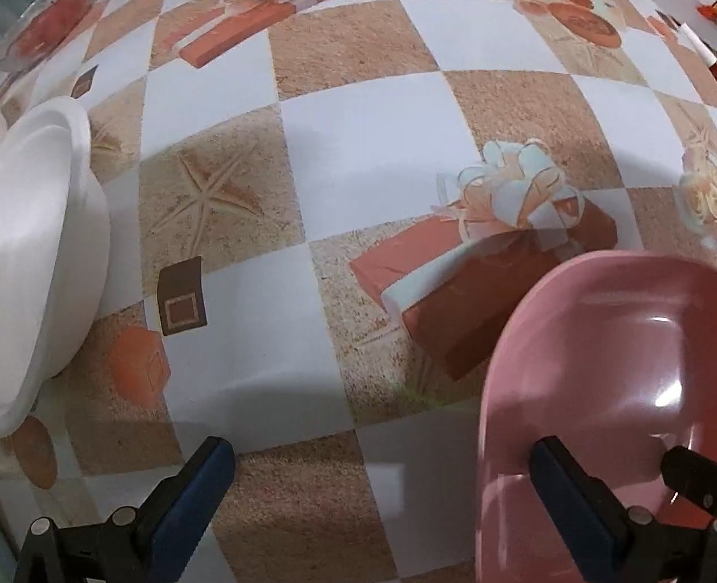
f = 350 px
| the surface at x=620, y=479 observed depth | 9.0 cm. |
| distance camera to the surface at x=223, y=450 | 9.4 cm. |
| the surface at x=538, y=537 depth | 8.8 cm. |
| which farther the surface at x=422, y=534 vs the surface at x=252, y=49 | The surface at x=252, y=49. |
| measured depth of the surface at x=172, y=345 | 10.6 cm. |
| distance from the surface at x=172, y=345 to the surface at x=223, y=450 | 3.9 cm. |
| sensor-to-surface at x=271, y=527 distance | 9.6 cm. |
